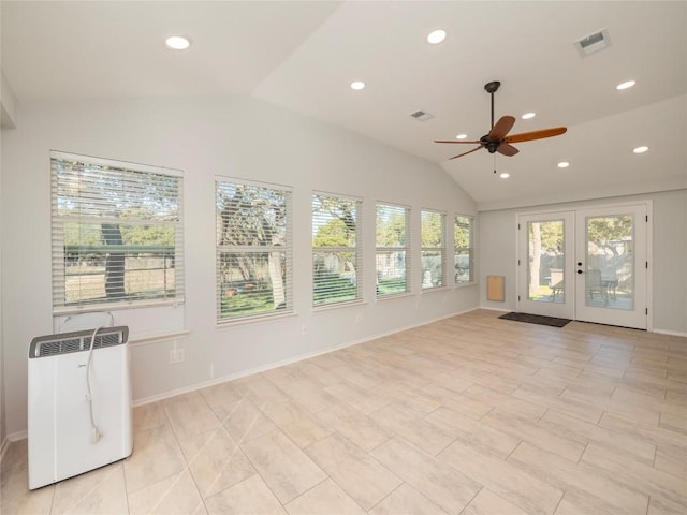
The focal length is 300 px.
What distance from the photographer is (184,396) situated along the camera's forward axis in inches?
113

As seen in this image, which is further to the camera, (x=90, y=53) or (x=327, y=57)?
(x=327, y=57)

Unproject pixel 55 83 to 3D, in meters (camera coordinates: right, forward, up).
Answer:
(-2.08, 2.16, 1.26)

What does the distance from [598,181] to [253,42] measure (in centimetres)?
594

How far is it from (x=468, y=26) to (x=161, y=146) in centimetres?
278

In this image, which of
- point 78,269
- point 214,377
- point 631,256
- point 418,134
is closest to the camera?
point 78,269

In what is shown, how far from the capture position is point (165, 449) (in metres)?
2.10

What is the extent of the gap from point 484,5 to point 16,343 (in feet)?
13.5

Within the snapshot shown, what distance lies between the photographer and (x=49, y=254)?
7.60 feet

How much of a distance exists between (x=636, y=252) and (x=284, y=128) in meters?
6.12

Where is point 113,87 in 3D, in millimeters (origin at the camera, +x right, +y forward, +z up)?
(-1857, 2418, 1372)

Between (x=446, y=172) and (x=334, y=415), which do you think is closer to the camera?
(x=334, y=415)

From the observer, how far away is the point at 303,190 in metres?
3.80

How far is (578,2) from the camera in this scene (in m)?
2.04

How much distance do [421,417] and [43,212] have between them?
3380mm

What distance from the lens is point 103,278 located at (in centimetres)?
258

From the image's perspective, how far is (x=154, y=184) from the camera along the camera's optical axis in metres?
2.81

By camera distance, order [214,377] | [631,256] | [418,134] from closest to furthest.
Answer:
[214,377] < [418,134] < [631,256]

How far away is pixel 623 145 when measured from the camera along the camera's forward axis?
14.1 ft

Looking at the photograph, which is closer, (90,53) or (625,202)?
(90,53)

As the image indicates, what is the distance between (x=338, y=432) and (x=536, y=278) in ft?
19.1

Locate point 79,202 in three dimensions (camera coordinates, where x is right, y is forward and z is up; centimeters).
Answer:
(-218, 248, 46)

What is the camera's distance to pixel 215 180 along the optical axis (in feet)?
10.2
